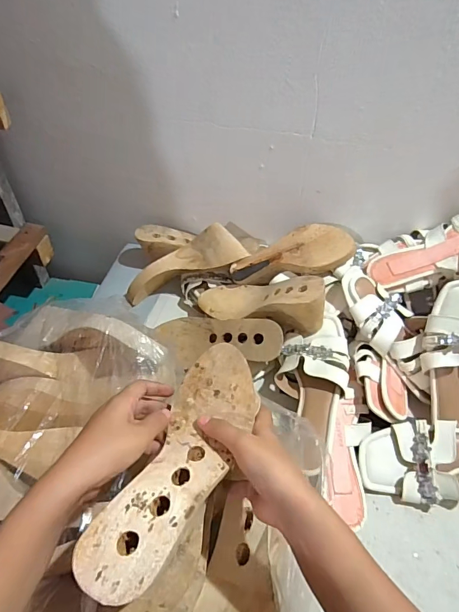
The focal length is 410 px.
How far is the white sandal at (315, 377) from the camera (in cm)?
58.9
